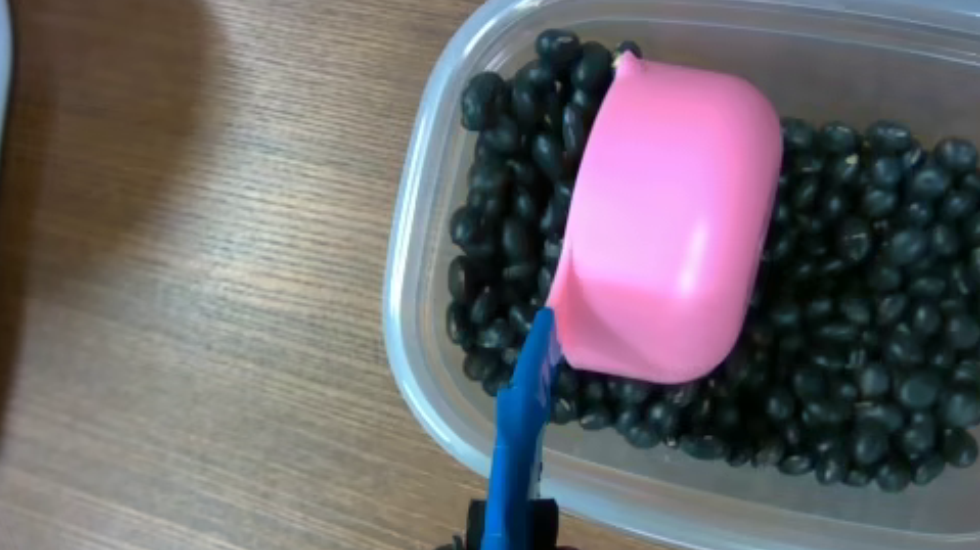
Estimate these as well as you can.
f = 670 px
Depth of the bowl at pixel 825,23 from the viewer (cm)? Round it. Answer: 14 cm
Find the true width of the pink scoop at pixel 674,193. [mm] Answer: 41 mm
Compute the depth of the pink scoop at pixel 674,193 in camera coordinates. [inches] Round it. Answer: 5 in
